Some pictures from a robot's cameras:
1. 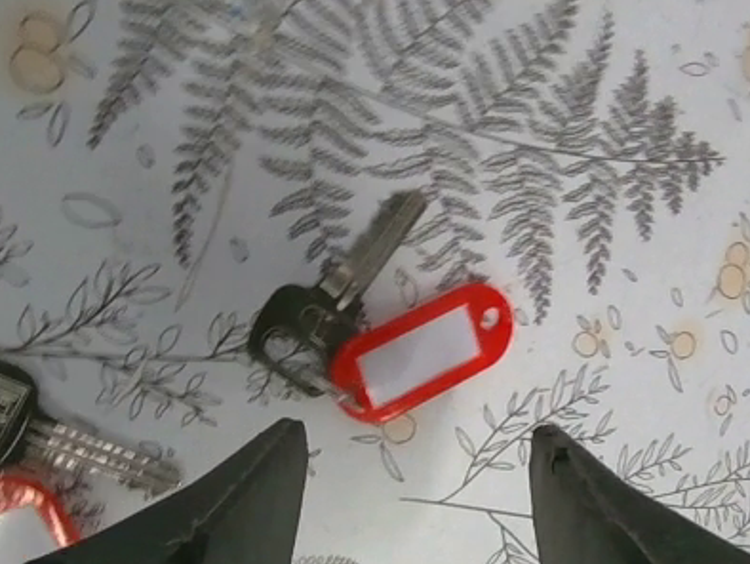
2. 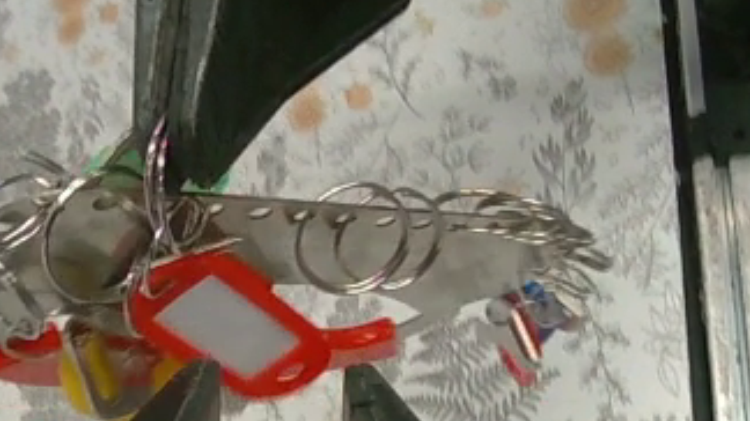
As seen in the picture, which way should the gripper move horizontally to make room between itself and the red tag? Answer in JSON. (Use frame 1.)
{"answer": "right"}
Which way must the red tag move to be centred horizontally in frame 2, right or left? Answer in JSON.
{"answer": "right"}
